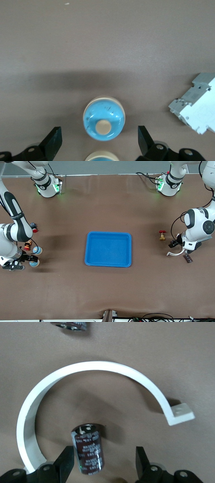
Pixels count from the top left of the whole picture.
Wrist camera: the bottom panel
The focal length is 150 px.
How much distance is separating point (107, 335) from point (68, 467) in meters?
0.132

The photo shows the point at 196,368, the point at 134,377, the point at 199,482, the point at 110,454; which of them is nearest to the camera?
the point at 199,482

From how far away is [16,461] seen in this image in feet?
0.618

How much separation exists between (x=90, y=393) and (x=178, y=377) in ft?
0.310

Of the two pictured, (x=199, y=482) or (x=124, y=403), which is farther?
(x=124, y=403)

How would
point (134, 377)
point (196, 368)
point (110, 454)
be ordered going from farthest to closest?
point (110, 454), point (196, 368), point (134, 377)

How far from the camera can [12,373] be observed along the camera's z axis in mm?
157

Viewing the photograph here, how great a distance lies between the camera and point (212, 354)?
0.483ft

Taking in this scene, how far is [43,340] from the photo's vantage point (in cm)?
14.7

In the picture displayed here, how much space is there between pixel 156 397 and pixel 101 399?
0.058 meters

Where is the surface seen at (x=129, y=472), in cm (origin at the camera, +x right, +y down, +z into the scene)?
(2.8, 8.9, 19.1)

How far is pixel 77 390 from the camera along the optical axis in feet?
0.527

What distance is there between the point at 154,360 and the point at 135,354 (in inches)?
0.79

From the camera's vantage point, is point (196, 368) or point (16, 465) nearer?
point (196, 368)

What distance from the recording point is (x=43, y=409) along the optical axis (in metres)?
0.167

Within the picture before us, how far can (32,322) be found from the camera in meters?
0.142

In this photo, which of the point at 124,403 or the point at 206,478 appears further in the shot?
the point at 206,478

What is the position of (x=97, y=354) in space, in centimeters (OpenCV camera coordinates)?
(-1.0, -4.7, 15.0)

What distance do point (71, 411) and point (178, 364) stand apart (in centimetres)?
12.5

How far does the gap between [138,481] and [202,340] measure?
143 millimetres

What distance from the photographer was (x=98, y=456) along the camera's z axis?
15.5 centimetres

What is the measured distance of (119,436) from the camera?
0.176 m

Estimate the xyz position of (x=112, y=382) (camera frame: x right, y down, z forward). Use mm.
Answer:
(6, -20, 158)
